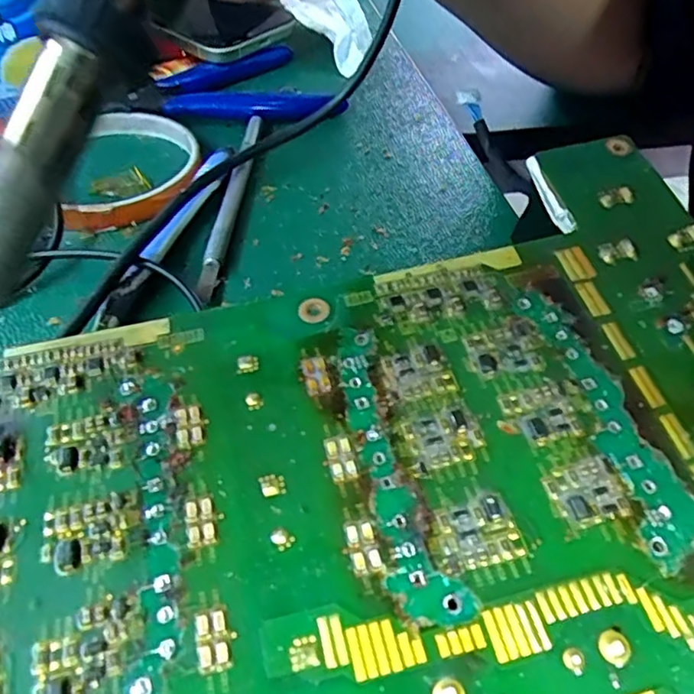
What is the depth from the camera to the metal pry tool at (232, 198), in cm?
25.8
